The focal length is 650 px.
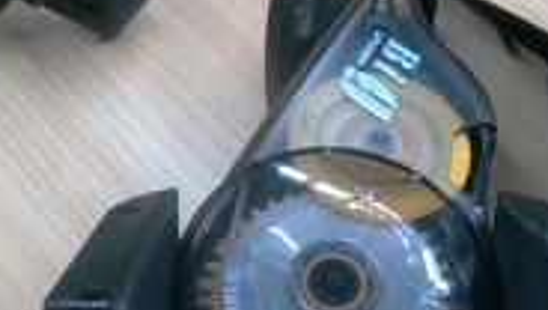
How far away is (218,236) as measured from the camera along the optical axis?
0.09 metres

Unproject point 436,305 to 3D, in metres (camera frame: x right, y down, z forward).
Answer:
(0.022, 0.021, 0.088)

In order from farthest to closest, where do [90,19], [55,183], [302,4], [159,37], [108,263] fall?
1. [159,37]
2. [90,19]
3. [55,183]
4. [302,4]
5. [108,263]

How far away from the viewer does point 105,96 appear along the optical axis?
26.2cm

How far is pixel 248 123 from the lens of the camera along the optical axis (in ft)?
0.86

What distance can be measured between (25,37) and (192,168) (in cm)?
9.8

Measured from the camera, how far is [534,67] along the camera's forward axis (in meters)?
0.20

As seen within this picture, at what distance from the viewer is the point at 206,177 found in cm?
24.3

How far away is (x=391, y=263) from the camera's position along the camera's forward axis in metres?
0.09

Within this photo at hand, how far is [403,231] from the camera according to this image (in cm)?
9.0

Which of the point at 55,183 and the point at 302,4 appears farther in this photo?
the point at 55,183

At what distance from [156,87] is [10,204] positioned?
0.08 meters

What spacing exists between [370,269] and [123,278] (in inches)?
1.34

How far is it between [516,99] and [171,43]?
14.6 centimetres

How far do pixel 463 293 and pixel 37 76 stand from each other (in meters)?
0.22

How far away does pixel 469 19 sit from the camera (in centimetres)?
21.8

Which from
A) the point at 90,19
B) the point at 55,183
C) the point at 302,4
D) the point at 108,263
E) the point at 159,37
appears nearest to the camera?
the point at 108,263

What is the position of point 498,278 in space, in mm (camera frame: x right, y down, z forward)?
(33, 18, 93)

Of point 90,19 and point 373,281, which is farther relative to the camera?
point 90,19

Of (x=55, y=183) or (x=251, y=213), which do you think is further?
(x=55, y=183)

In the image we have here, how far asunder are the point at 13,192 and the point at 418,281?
0.18 metres

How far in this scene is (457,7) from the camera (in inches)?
8.65

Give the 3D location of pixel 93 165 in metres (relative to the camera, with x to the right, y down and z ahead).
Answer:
(-0.067, 0.004, 0.240)
